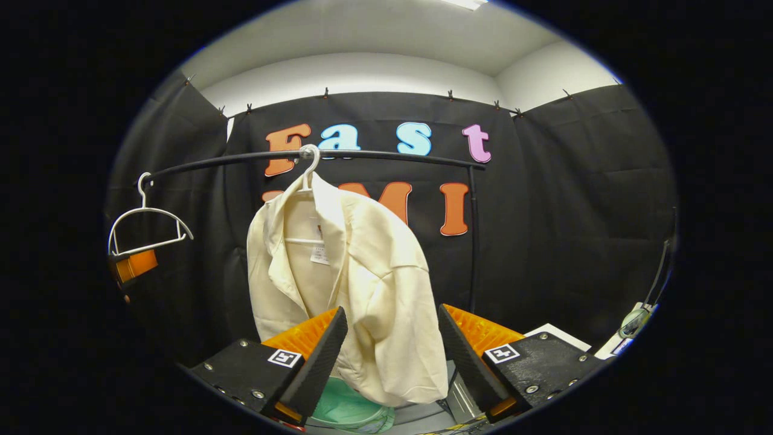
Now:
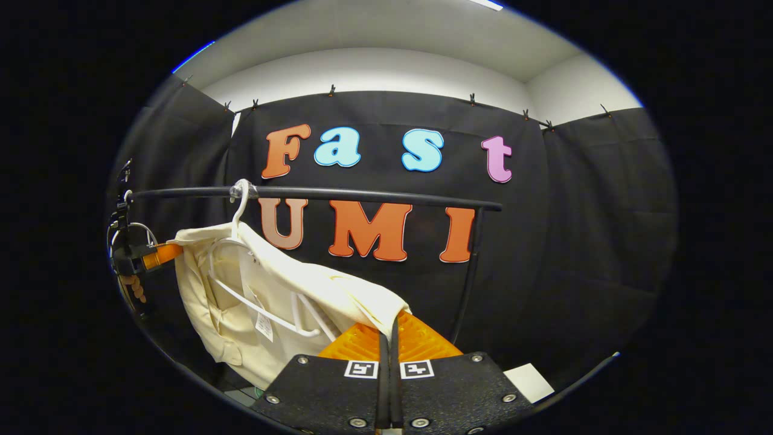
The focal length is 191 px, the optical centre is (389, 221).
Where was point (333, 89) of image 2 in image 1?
[327, 92]
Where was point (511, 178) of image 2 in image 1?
[491, 158]
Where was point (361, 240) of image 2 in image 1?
hidden
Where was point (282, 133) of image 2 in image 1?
[282, 133]
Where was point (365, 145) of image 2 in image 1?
[363, 139]
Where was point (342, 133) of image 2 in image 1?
[341, 129]
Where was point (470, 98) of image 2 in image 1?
[448, 94]
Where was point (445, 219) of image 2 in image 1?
[440, 197]
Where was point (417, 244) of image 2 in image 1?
[419, 221]
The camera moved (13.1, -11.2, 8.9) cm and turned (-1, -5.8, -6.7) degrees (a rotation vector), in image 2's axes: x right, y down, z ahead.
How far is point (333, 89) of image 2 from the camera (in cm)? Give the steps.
Same point in image 1: (327, 92)
Lens distortion: too large to triangulate
Depth: about 82.6 cm
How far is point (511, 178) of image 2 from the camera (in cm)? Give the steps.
Same point in image 1: (491, 158)
Lens distortion: too large to triangulate
Depth: about 82.8 cm
